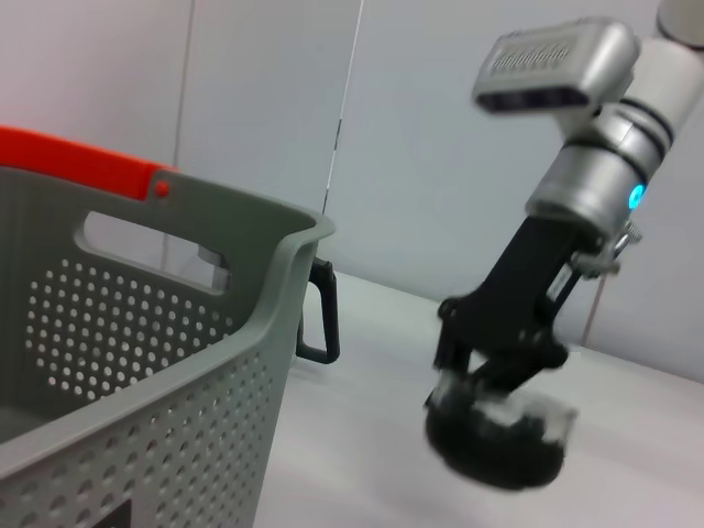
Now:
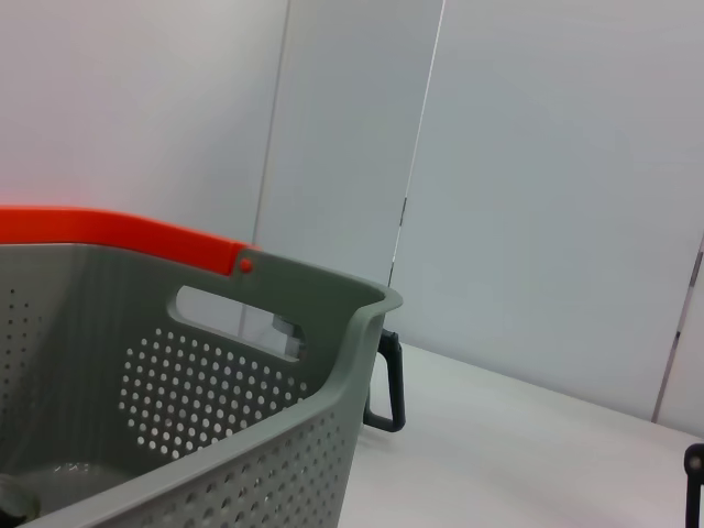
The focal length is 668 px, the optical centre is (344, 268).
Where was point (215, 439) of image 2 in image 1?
[133, 379]
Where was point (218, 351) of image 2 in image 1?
[133, 284]
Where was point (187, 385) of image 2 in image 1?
[101, 321]
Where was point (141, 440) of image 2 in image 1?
[52, 381]
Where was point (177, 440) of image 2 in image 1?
[92, 380]
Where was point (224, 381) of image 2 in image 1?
[142, 316]
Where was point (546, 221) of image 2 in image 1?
[484, 146]
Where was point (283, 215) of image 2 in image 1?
[207, 135]
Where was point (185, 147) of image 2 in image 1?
[90, 55]
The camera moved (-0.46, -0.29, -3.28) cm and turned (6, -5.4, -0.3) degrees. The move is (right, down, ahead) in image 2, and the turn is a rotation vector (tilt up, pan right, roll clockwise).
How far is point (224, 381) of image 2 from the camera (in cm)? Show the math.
Match in image 1: (142, 316)
Lens distortion: small
Corrected for the turn = (142, 316) rotated by (-6, 5.4, 0.3) degrees = (207, 384)
Shift in x = 207 − 224 = -17 px
Pixels from centre = 207 − 344 = -137 px
Depth = (focal length × move right − pixels from centre × move ahead) / shift = (668 × (-0.46) − (-137) × (-3.28)) / (-17) = (-307.28 − 449.36) / (-17) = -756.64 / (-17) = 44.5 cm
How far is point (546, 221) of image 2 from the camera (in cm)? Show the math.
Match in image 1: (484, 146)
Lens distortion: small
Corrected for the turn = (484, 146) rotated by (-6, 5.4, 0.3) degrees = (549, 216)
Shift in y = 216 − 221 = -5 px, too small to triangulate
Depth by eye ≈ 88.7 cm
